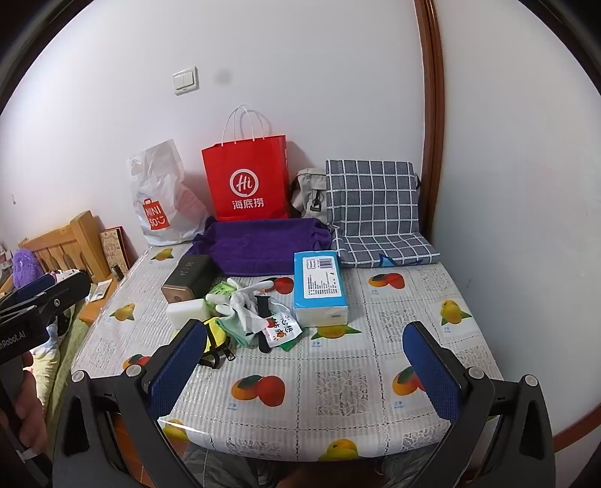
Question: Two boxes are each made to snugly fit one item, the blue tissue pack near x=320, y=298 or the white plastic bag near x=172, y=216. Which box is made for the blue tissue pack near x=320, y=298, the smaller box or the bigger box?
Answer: The smaller box

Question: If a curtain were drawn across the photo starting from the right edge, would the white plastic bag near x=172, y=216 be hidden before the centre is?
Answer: No

